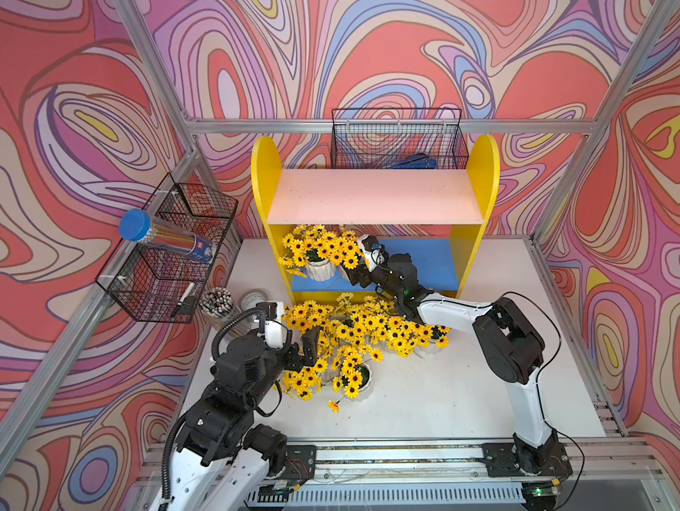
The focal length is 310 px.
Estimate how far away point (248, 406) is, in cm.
49.0
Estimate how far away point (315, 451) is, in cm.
76.0
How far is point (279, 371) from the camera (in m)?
0.57
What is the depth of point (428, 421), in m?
0.82
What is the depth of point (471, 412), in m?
0.83
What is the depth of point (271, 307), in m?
0.57
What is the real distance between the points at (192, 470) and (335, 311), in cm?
48.7
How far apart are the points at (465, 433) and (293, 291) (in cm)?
59.5
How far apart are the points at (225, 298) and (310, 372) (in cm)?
30.2
